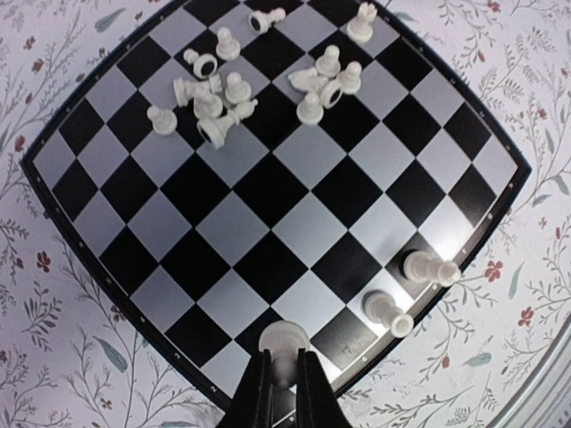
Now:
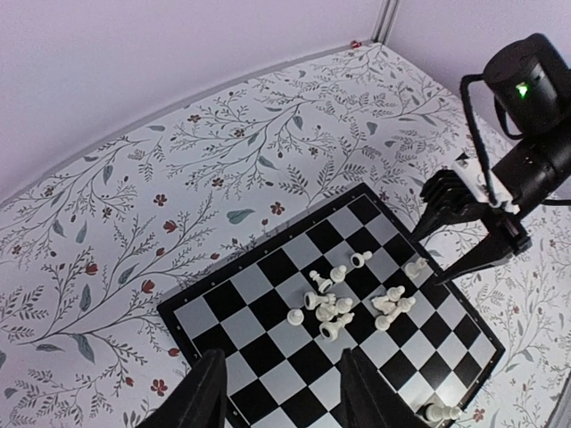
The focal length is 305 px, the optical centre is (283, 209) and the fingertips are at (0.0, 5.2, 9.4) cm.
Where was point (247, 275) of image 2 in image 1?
[105, 85]
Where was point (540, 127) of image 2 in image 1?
out of view
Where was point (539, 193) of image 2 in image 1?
out of view
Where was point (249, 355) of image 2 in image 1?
[111, 193]
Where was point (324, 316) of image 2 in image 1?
[202, 110]
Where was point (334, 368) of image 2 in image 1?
[232, 195]
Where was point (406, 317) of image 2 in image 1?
[355, 103]
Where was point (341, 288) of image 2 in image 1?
[235, 68]
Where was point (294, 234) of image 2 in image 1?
[167, 13]
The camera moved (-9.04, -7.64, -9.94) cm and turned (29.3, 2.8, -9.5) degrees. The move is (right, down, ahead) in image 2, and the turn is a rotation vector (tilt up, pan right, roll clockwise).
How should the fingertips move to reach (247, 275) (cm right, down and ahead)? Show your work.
In image 1: (105, 85)
Lens distortion: too large to triangulate
Depth by eye ≈ 29.5 cm
Right of the camera ≈ -3.5 cm
Down from the camera ≈ 6.6 cm
Offset = (right, down, depth) − fingertips = (-3.5, 6.6, 29.5) − (0.0, 5.2, 9.4) = (-3.5, 1.4, 20.1) cm
Between the fingers? no
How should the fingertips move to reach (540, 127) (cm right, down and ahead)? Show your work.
In image 1: out of view, so can't triangulate
Depth by eye ≈ 17.7 cm
Right of the camera ≈ 20.6 cm
Down from the camera ≈ -6.6 cm
Offset = (right, down, depth) − fingertips = (20.6, -6.6, 17.7) − (0.0, 5.2, 9.4) = (20.6, -11.8, 8.3) cm
Between the fingers? no
